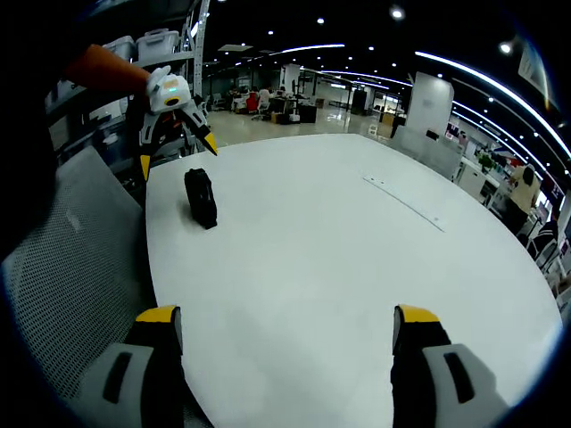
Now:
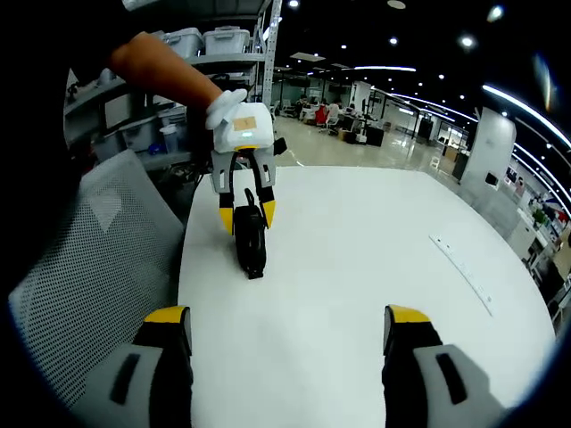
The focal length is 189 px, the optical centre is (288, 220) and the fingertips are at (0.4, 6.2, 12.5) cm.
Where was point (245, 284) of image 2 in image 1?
[202, 235]
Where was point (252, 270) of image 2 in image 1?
[206, 222]
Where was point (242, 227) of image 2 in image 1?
[192, 185]
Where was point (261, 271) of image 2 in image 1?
[214, 221]
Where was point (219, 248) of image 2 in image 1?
[176, 212]
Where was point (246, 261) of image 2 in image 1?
[200, 214]
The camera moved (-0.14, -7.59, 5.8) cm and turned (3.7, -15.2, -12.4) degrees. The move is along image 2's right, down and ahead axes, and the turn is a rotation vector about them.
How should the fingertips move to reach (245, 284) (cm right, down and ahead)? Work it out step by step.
Same point in image 1: (202, 235)
Lens distortion: too large to triangulate
Estimated depth: about 27.2 cm
Right of the camera: about -6.5 cm
Down from the camera: about 9.9 cm
From the fingertips = (right, down, depth) - fingertips = (-6.5, 9.9, 27.2) - (0.4, 6.2, 12.5) = (-6.9, 3.7, 14.7) cm
Between the fingers? no
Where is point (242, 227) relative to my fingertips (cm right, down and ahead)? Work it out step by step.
Same point in image 1: (192, 185)
Lens distortion: too large to triangulate
Estimated depth: about 27.0 cm
Right of the camera: about -6.7 cm
Down from the camera: about 1.1 cm
From the fingertips = (right, down, depth) - fingertips = (-6.7, 1.1, 27.0) - (0.4, 6.2, 12.5) = (-7.1, -5.1, 14.5) cm
Between the fingers? no
